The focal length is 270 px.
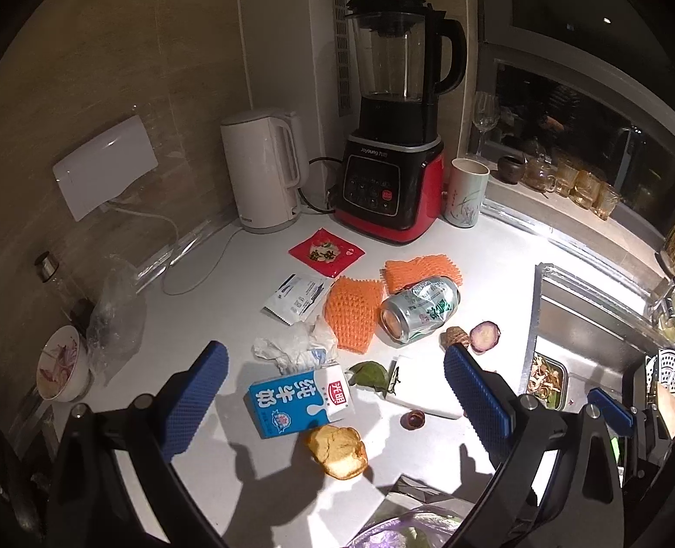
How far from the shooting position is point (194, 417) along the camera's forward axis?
0.244 ft

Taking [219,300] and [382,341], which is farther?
[219,300]

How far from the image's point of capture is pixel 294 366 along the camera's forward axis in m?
0.319

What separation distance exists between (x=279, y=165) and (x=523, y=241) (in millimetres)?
566

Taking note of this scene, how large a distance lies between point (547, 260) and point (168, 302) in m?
0.805

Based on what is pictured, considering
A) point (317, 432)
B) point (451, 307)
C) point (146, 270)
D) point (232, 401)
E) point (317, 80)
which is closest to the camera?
point (317, 432)

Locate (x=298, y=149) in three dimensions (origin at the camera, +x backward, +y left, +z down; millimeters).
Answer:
(-440, 70, -224)

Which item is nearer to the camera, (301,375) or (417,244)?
(301,375)

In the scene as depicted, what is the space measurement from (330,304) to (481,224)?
1.382 ft

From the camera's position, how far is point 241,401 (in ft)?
1.018

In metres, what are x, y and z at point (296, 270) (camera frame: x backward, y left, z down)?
(-0.481, 0.075, -0.006)

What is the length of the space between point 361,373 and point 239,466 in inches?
7.82

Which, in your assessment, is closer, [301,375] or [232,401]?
[301,375]

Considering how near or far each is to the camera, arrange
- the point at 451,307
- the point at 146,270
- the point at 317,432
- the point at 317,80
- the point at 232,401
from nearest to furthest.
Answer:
1. the point at 317,432
2. the point at 232,401
3. the point at 451,307
4. the point at 317,80
5. the point at 146,270

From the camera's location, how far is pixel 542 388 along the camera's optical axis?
44.8 cm

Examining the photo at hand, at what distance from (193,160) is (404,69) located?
453 millimetres

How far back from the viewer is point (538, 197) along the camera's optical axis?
19.10 inches

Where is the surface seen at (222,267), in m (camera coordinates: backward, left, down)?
(-0.499, 0.231, -0.012)

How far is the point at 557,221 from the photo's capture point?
0.467 m

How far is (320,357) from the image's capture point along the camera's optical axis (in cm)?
32.0

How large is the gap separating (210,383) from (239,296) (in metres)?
0.375

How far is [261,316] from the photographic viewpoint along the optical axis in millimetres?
413

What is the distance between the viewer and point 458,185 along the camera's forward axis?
48.5 cm
